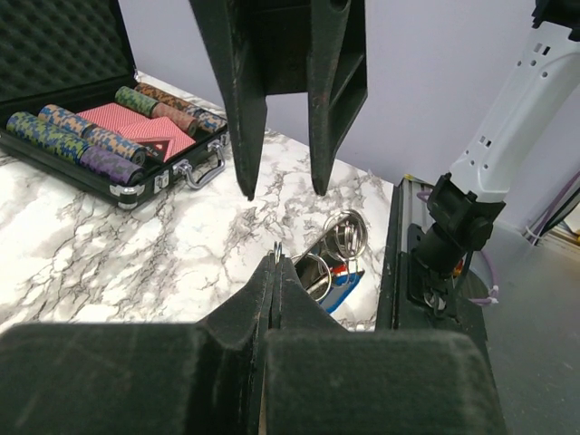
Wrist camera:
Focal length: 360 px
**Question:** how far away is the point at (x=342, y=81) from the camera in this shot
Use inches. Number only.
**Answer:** 6.8

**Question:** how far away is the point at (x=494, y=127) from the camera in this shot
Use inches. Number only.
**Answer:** 16.2

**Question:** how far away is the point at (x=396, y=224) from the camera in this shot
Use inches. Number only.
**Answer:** 24.8

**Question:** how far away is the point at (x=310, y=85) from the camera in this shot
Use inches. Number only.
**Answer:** 6.0

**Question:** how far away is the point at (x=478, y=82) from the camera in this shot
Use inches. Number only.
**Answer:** 26.4

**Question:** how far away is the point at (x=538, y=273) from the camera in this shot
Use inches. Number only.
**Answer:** 25.7

